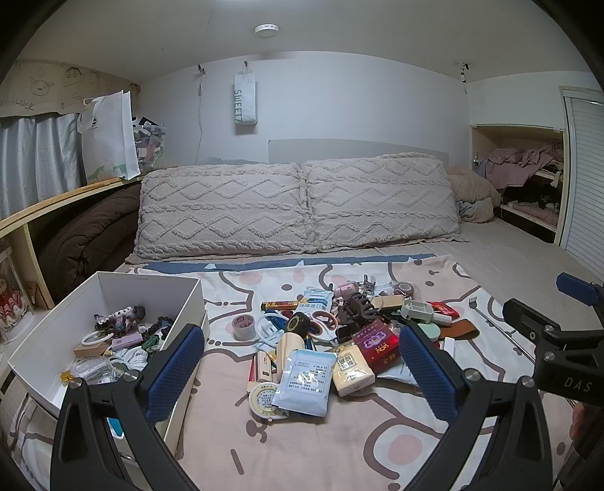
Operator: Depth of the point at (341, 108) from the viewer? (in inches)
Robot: Approx. 42.9 inches
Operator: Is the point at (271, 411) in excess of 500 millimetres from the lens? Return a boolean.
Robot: False
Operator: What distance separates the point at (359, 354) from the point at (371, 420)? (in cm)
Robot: Approx. 9.8 centimetres
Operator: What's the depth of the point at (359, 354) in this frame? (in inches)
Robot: Approx. 11.9 inches
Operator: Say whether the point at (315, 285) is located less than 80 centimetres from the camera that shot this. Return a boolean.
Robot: True
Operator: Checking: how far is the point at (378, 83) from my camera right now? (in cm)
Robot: Approx. 101.7 centimetres
